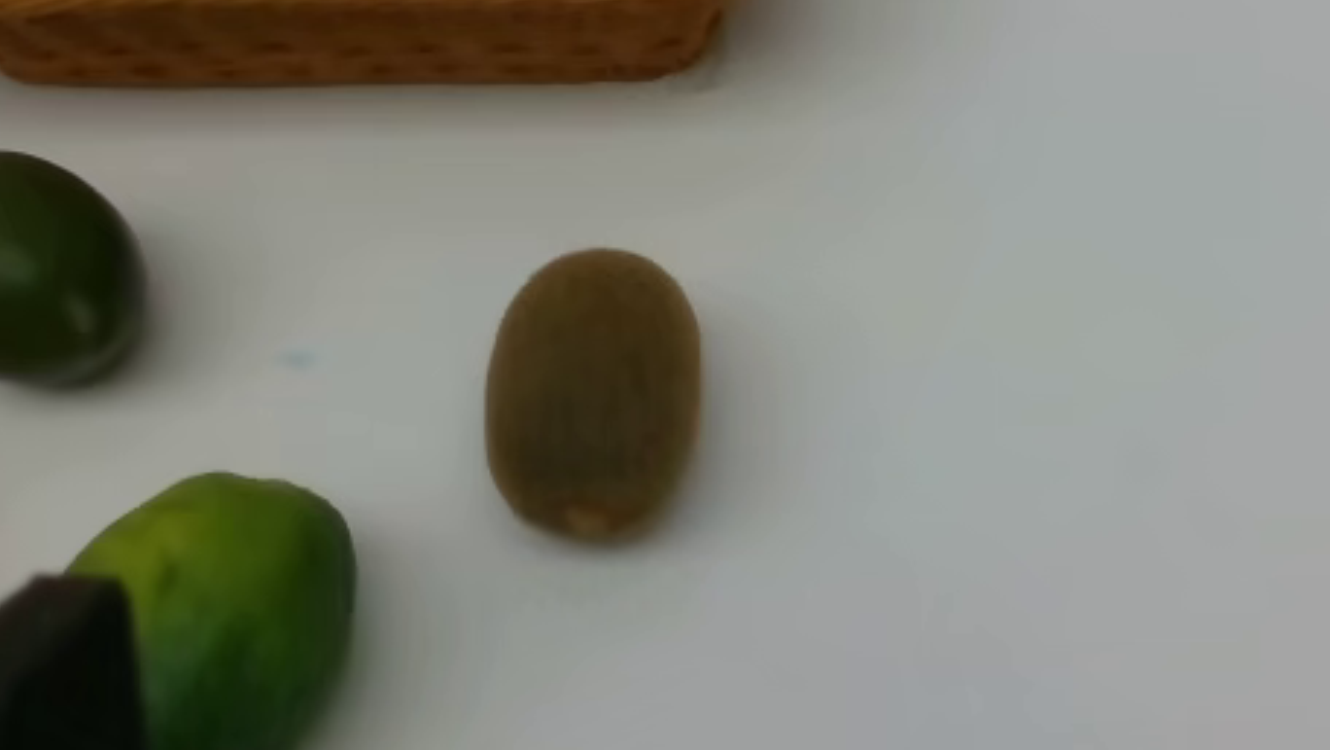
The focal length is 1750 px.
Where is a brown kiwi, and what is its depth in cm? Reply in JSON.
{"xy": [593, 380], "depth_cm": 42.6}
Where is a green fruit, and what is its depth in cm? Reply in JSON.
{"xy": [237, 570], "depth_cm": 37.8}
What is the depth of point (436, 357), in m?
0.49
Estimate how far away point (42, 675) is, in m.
0.10
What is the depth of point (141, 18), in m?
0.53
